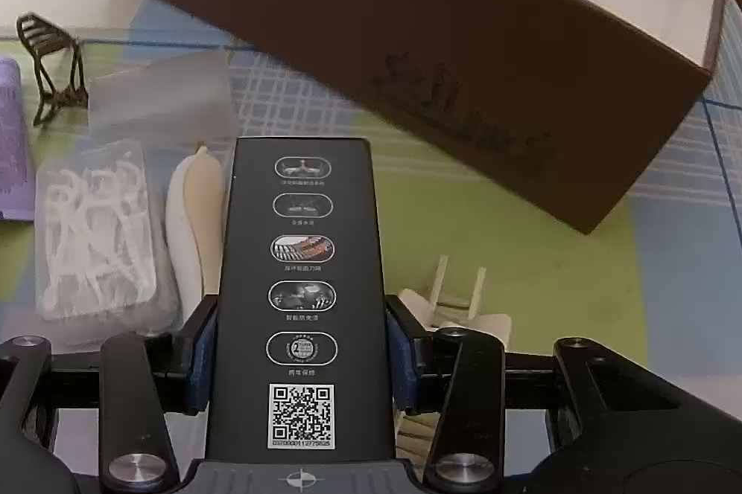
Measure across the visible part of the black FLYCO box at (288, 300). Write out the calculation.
Physical size ≈ 3.3 cm
Edge pixels: (220, 300), (383, 300)
Size in the image = 383 - 220 = 163 px
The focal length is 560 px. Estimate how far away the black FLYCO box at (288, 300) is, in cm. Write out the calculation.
Distance from the camera = focal length * physical size / size in the image = 560 * 3.3 / 163 = 11.3 cm
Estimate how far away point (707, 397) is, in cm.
18.9
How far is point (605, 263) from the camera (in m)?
0.231
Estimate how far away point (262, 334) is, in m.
0.104
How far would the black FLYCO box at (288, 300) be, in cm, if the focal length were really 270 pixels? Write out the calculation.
Distance from the camera = focal length * physical size / size in the image = 270 * 3.3 / 163 = 5.5 cm
